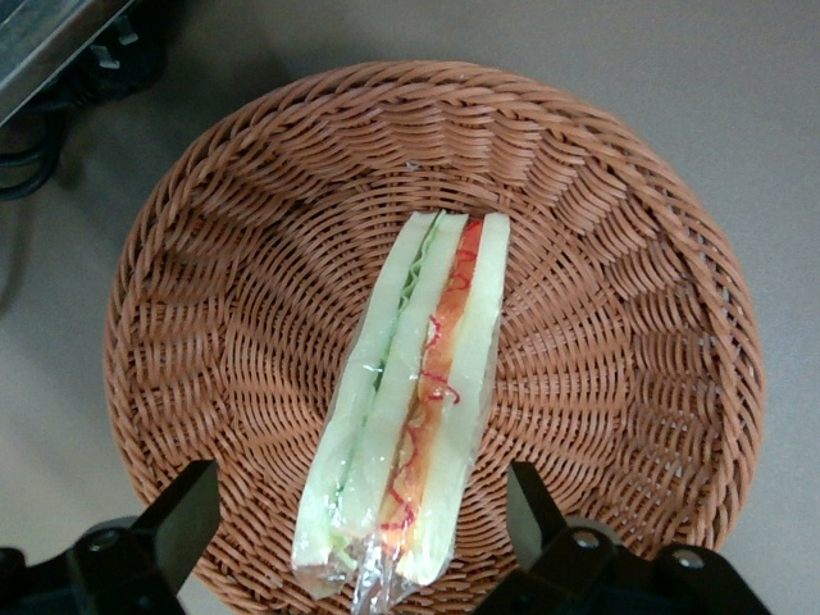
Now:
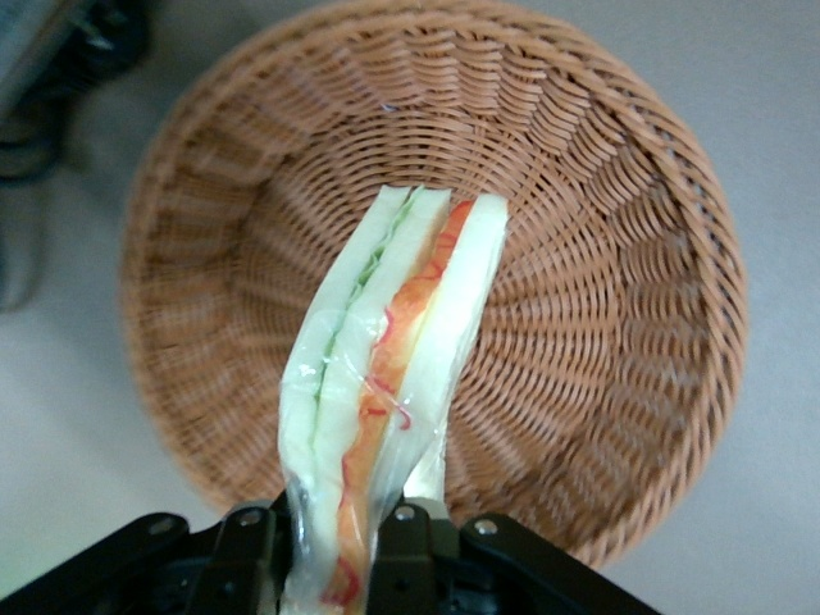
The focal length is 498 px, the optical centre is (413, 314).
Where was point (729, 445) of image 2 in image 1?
hidden
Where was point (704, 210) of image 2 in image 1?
[730, 316]
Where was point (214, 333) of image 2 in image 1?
[201, 376]
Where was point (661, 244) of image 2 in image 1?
[680, 339]
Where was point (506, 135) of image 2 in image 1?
[531, 207]
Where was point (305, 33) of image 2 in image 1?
[340, 92]
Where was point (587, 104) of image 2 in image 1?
[622, 196]
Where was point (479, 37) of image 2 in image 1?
[521, 118]
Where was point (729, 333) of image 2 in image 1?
[743, 440]
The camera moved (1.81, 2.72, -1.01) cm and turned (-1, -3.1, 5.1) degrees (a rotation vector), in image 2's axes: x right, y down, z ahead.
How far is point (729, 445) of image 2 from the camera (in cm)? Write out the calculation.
Match in image 1: hidden, so can't triangulate
Depth by eye ≈ 27.2 cm
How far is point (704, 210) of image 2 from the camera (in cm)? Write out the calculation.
Match in image 1: (730, 316)
Lens distortion: small
Corrected for the turn = (730, 316) rotated by (1, 3.1, -5.1) degrees = (768, 277)
Parallax in y = 277 − 210 = 67 px
Pixels from centre = 277 − 314 = -37 px
Depth = (focal length × move down − pixels from centre × move ahead) / parallax = (498 × 2.72 − (-37) × (-1.01)) / 67 = (1354.56 − 37.37) / 67 = 1317.19 / 67 = 19.7 cm
